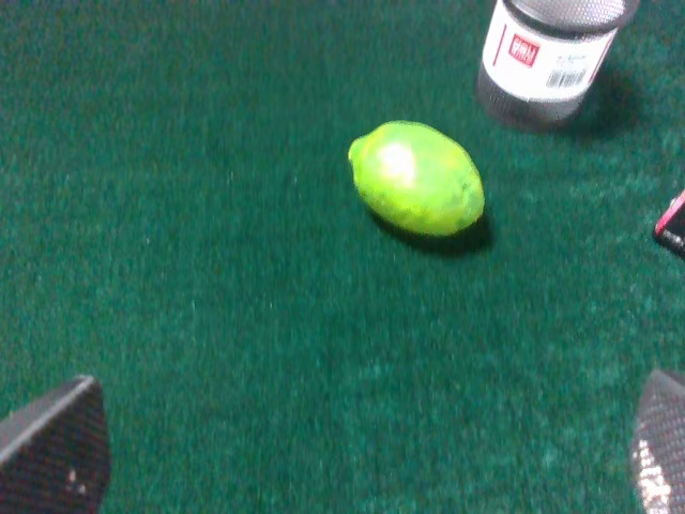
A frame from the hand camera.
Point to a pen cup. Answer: <551, 55>
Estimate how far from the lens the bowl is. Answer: Can't see any bowl
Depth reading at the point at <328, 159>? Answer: 45.9 centimeters
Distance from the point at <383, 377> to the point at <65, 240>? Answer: 22.0 centimeters
